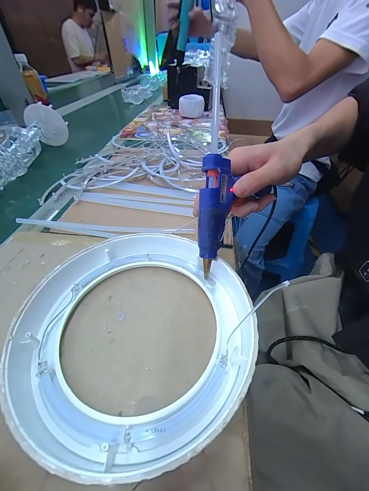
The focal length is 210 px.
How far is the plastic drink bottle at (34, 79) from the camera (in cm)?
72.2
